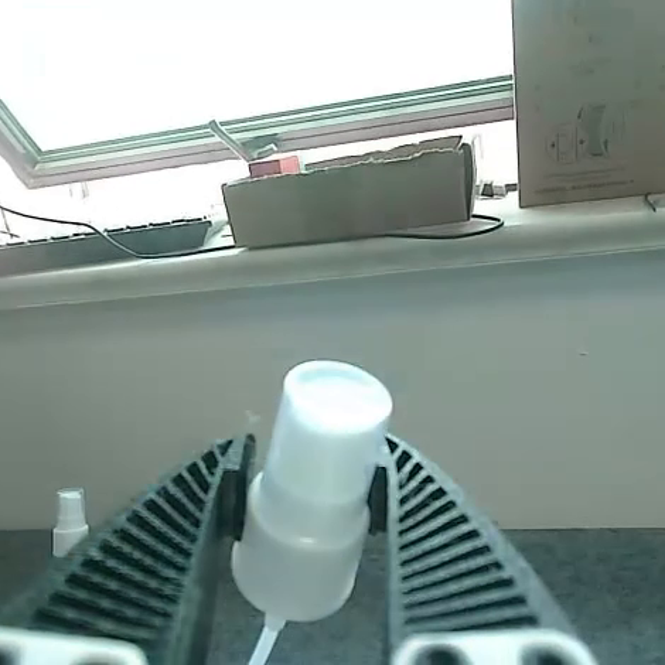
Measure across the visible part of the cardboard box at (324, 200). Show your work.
Physical span ≈ 18.4 cm
Edges: (228, 216), (474, 176)
Span in pixels = √((474 − 228)² + (216 − 176)²) = 249 px
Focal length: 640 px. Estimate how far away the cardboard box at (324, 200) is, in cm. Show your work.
Distance = focal length × physical span / span in pixels = 640 × 18.4 / 249 = 47.3 cm
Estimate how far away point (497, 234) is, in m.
0.430
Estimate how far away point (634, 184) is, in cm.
46.7
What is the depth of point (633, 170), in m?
0.466
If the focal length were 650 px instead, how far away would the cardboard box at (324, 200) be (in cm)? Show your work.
Distance = focal length × physical span / span in pixels = 650 × 18.4 / 249 = 48.0 cm
